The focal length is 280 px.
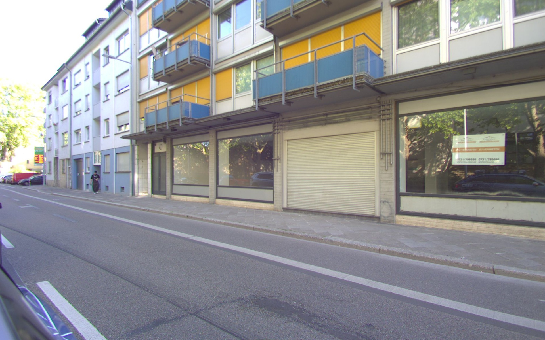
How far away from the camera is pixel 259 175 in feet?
69.4

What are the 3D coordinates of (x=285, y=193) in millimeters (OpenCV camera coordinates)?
(649, 877, 10403)

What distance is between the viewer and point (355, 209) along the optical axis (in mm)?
8619

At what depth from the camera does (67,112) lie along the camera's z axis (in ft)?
99.3

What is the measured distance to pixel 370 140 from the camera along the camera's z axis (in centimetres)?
833

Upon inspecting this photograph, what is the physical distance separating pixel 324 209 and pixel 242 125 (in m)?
5.00

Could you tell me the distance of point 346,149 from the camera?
8.80 m

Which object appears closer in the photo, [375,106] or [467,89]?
[467,89]

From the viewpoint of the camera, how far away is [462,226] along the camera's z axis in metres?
6.78

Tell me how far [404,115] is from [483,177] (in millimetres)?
14039

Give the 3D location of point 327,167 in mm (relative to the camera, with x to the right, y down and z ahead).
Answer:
(1949, -42, 9289)

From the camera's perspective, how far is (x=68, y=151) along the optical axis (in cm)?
2960

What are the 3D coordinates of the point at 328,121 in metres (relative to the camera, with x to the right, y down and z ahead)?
(1.93, -1.49, 9.06)

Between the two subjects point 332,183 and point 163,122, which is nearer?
point 332,183

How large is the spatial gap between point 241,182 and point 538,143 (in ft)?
57.1

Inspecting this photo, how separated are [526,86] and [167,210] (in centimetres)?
1193

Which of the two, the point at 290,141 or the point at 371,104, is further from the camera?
the point at 290,141

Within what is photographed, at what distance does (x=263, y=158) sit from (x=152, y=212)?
10.7m

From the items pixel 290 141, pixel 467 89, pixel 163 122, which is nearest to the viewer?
pixel 467 89

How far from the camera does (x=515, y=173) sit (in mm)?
16668

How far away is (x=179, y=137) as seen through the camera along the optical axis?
15288 mm

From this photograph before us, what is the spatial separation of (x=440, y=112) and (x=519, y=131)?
20.0ft

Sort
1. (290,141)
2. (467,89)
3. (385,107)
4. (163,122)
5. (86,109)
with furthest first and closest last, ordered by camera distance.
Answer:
(86,109) → (163,122) → (290,141) → (385,107) → (467,89)
